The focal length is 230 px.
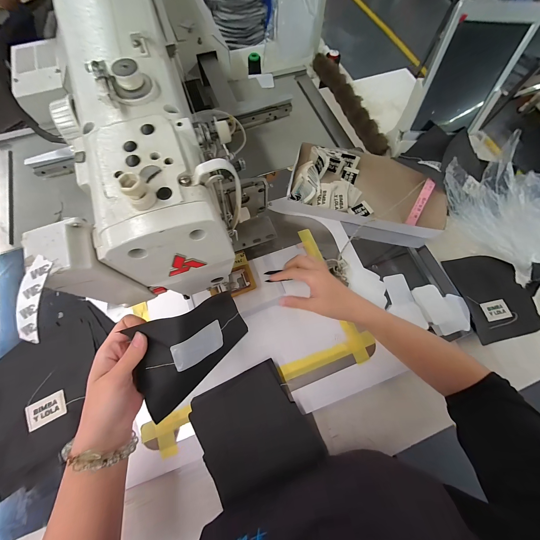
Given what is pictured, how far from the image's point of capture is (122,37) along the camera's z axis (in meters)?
0.249

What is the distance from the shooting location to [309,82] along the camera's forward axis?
626 mm

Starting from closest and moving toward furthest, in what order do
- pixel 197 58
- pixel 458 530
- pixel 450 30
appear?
pixel 458 530 < pixel 450 30 < pixel 197 58

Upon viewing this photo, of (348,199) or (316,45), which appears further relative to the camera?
(316,45)

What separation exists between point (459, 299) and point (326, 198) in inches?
12.38

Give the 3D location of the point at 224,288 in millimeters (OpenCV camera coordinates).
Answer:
(-85, 34, 421)

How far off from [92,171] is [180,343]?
183 mm

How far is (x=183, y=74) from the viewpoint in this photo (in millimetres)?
563

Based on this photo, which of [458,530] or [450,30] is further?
[450,30]

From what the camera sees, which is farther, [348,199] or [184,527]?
[348,199]

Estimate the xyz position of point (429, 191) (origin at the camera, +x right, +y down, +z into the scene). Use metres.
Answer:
(0.325, -0.160, 0.462)

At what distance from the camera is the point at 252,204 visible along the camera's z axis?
423mm

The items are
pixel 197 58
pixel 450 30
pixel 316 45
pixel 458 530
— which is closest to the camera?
pixel 458 530

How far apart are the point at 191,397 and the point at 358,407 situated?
0.901 feet

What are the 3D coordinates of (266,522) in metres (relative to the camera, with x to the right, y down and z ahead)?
(-0.003, 0.285, 0.256)

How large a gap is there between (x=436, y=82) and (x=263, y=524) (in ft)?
2.458

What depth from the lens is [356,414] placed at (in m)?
0.379

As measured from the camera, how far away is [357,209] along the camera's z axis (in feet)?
1.583

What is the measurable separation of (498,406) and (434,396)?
0.303 ft

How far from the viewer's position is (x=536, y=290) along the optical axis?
0.442 meters

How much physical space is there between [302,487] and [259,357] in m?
0.174

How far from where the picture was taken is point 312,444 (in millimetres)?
343

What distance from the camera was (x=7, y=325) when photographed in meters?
0.484
